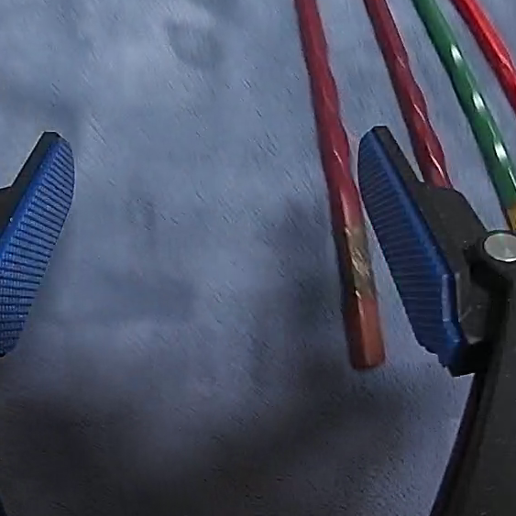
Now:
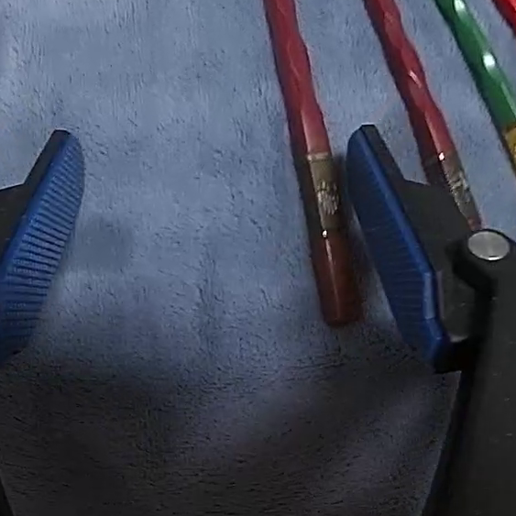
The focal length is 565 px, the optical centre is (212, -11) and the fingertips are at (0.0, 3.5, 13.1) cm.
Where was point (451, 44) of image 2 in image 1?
[468, 134]
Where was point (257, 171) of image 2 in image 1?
[303, 241]
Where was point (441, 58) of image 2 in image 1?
[459, 146]
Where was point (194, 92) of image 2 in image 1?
[252, 171]
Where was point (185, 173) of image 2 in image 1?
[242, 241]
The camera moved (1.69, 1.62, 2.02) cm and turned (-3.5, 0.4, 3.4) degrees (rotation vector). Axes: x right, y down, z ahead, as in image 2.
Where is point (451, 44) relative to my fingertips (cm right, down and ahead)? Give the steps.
Same point in image 1: (468, 134)
Lens distortion: too large to triangulate
Depth by eye ≈ 15.0 cm
Right of the camera ≈ 6.8 cm
Down from the camera ≈ 1.6 cm
Offset = (right, down, depth) − fingertips = (6.8, 1.6, 15.0) − (0.0, 3.5, 13.1) = (6.8, -1.9, 1.9) cm
Between the fingers? no
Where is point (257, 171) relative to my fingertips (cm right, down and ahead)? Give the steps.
Same point in image 1: (303, 241)
Lens distortion: too large to triangulate
Depth by eye ≈ 12.4 cm
Right of the camera ≈ 1.0 cm
Down from the camera ≈ 4.2 cm
Offset = (right, down, depth) − fingertips = (1.0, 4.2, 12.4) − (0.0, 3.5, 13.1) = (1.0, 0.7, -0.7) cm
Between the fingers? yes
